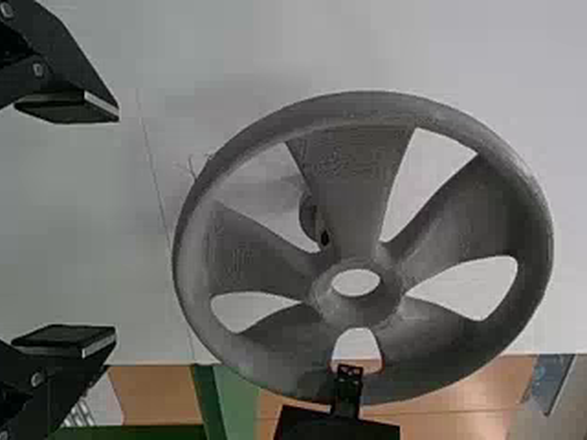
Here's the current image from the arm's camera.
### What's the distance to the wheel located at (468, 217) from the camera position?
303 millimetres

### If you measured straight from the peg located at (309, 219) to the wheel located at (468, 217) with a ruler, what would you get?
139 millimetres

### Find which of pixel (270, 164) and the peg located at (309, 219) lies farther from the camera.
Pixel (270, 164)

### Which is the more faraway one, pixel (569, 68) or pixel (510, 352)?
Pixel (510, 352)

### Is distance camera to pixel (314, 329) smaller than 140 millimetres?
Nope

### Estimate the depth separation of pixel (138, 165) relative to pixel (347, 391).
79 millimetres

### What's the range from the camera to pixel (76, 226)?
476 millimetres

